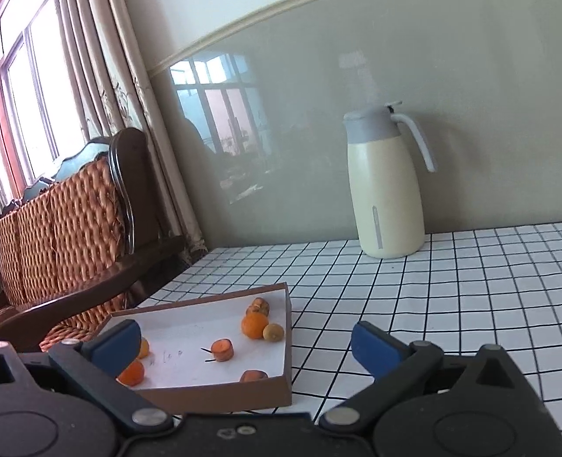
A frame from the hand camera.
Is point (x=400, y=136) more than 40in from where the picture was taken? No
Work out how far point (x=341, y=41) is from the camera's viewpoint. About 23.7in
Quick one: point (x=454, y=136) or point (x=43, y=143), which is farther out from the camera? Point (x=43, y=143)
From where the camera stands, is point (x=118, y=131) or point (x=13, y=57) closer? Point (x=118, y=131)
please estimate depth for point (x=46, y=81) About 47.5in
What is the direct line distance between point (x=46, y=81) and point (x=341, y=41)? About 57.8in
